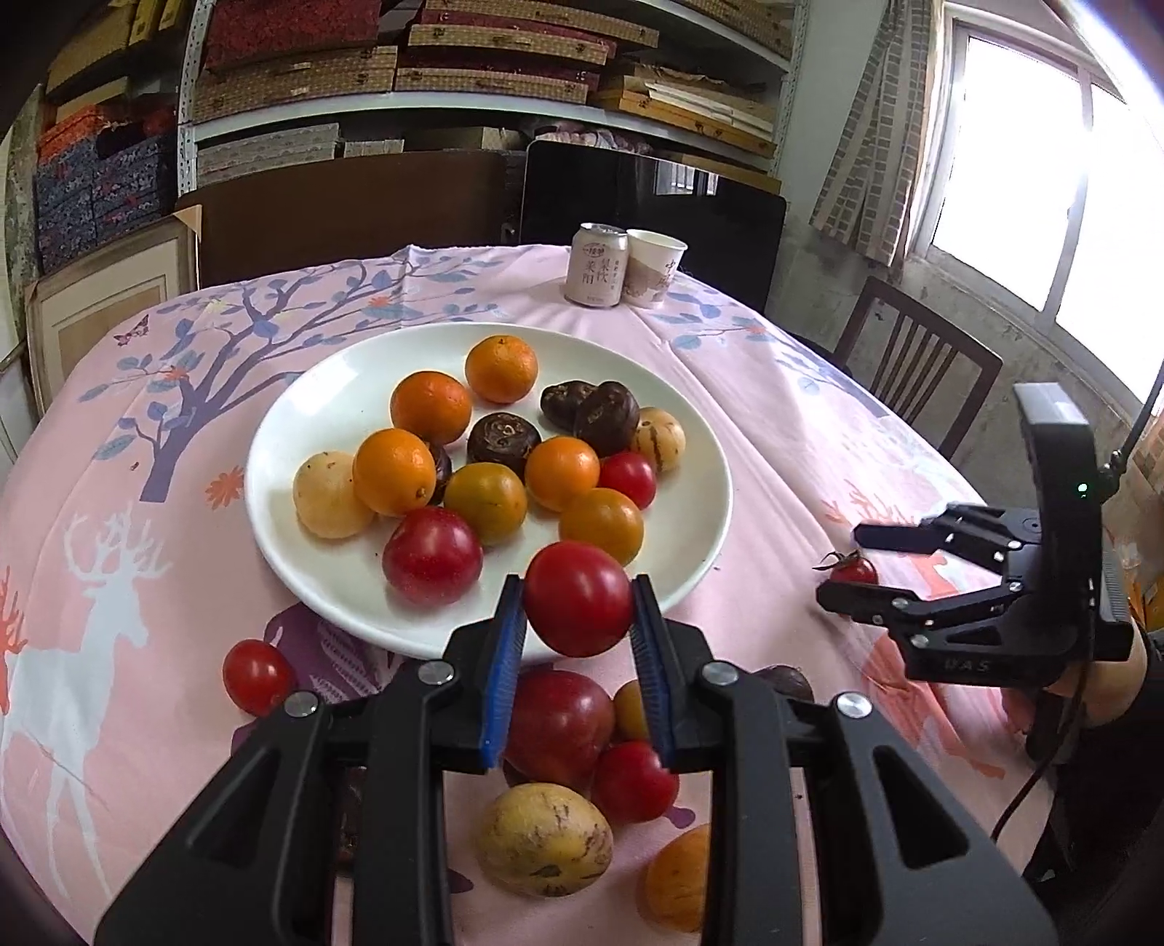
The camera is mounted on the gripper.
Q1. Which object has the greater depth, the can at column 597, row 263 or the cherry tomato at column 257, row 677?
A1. The can.

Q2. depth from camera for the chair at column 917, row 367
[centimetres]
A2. About 72.5 cm from the camera.

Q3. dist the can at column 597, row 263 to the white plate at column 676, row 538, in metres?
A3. That's roughly 0.350 m.

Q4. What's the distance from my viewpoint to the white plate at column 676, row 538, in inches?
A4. Roughly 8.5 in.

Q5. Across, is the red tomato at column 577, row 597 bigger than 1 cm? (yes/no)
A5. Yes

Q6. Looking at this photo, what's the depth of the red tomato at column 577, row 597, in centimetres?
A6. That's 10.5 cm.

